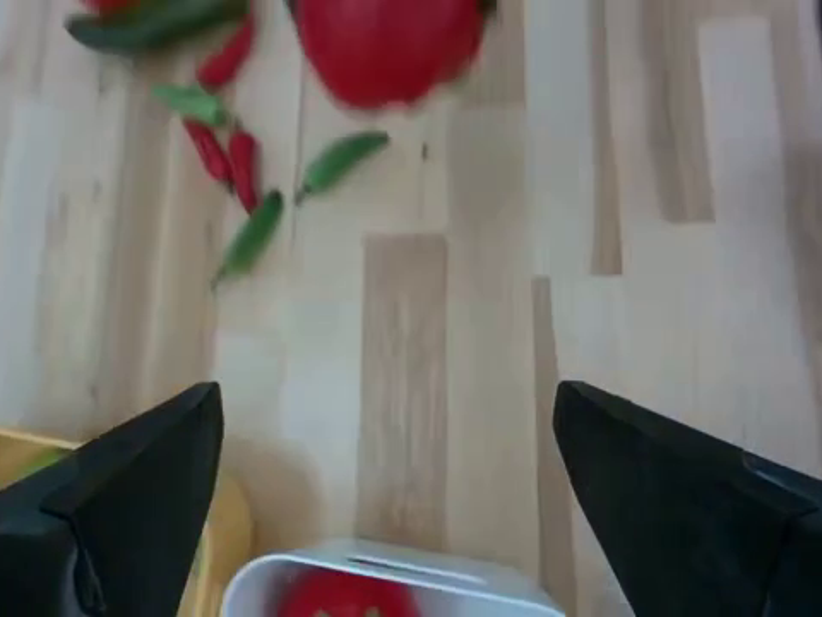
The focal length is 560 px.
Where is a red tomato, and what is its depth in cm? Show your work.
Pixel: (326, 593)
Endpoints: (286, 593), (410, 593)
Apparent span = 410 - 286 = 124 px
True span ≈ 5.8 cm
Distance from the camera = focal length · true span / apparent span = 560 · 5.8 / 124 = 26.2 cm
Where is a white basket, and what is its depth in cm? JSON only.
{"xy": [463, 588], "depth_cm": 19.8}
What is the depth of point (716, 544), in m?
0.07
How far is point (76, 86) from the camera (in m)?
0.39
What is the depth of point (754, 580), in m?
0.06
